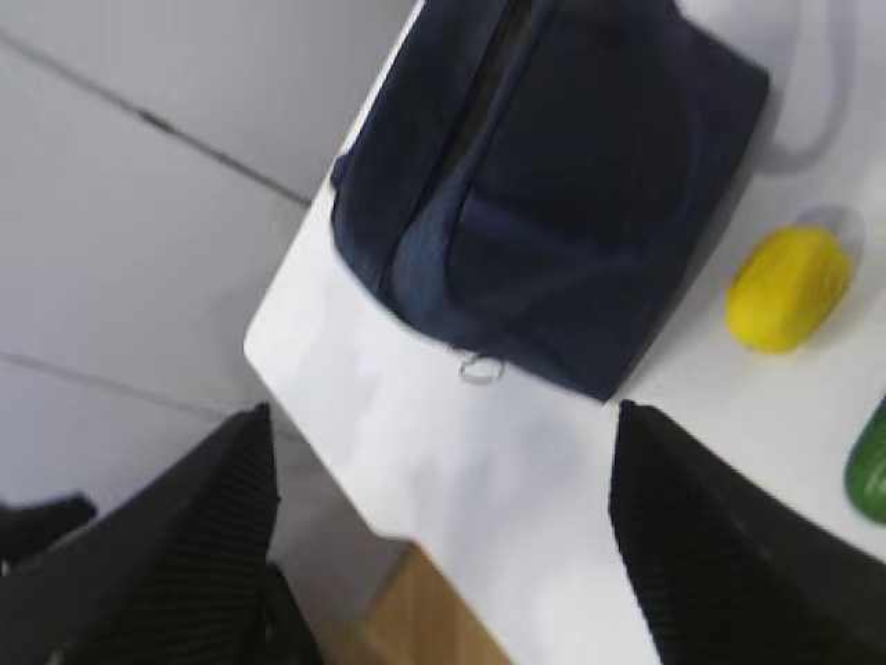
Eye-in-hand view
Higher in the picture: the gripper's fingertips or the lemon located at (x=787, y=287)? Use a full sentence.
In the picture, the lemon located at (x=787, y=287) appears higher than the gripper's fingertips.
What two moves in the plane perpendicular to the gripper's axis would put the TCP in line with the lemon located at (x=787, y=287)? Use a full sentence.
The sideways and vertical offset from the gripper's axis to the lemon located at (x=787, y=287) is 17.0 centimeters right and 5.4 centimeters down.
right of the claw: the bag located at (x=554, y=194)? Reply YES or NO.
YES
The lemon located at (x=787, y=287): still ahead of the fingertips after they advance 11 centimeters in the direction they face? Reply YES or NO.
YES
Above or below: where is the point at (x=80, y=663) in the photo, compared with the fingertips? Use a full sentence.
The point at (x=80, y=663) appears below the fingertips in the photo.
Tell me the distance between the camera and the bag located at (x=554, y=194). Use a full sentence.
From the viewpoint of this photo, the bag located at (x=554, y=194) is 34.0 centimeters away.
